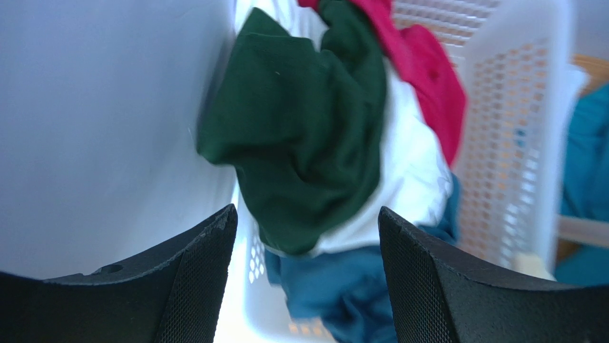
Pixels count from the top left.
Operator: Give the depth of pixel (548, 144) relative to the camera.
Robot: Approximately 0.269 m.
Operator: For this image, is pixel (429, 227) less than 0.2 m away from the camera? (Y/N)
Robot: N.
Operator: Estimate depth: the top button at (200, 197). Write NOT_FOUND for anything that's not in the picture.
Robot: NOT_FOUND
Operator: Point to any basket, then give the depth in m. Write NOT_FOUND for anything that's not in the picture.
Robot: (500, 143), 0.309 m
